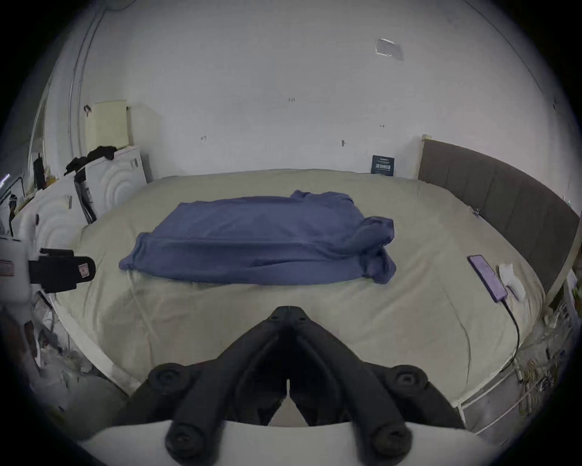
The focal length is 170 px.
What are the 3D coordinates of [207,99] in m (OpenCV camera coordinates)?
(-0.582, -0.933, 0.869)

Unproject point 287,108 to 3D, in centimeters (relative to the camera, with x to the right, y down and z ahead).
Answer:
(-2.3, -79.5, 91.3)

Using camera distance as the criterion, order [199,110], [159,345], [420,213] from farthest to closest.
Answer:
1. [199,110]
2. [420,213]
3. [159,345]

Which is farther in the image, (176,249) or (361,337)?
(176,249)

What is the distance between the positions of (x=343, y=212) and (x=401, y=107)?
1.06 meters

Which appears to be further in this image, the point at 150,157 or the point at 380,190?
the point at 150,157

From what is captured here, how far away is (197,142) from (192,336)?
1.30 m

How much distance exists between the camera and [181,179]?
3.320ft

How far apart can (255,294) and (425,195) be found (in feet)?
2.75

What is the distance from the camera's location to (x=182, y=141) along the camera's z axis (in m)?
1.03

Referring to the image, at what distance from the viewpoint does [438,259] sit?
0.32 m

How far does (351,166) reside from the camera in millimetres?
1086

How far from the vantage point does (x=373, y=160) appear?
1.05 meters

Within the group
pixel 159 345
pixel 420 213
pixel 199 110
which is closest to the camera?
pixel 159 345

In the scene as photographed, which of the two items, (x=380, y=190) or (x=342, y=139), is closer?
(x=380, y=190)

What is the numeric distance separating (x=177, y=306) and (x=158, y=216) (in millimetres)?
449

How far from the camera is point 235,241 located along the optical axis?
1.183 ft

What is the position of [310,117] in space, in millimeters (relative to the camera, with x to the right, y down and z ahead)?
(122, -738, 937)

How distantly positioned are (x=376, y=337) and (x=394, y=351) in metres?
0.04

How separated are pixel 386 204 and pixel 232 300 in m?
0.59

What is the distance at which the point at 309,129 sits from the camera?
980 mm

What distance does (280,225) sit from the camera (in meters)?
0.42

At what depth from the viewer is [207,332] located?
208 millimetres
